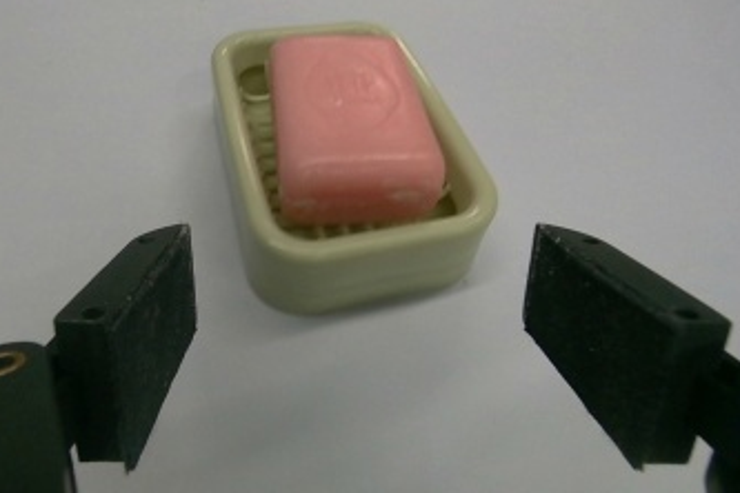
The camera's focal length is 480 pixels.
1. the pink soap bar seen at (358, 154), width
Give it in metres. A rough figure will do.
The true width of the pink soap bar seen at (358, 154) is 0.05 m.
